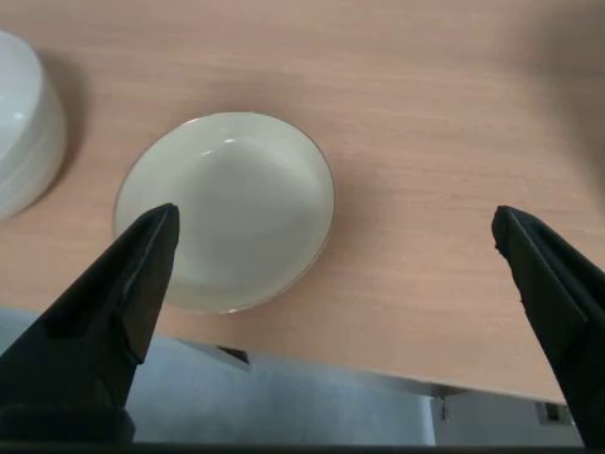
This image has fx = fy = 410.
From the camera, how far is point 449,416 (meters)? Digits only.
0.670
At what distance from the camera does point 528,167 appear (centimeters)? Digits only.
27.1
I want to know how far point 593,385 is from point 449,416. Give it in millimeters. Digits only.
680
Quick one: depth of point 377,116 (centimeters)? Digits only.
30.4
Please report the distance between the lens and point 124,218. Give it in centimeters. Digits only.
26.4
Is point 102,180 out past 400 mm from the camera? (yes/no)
no
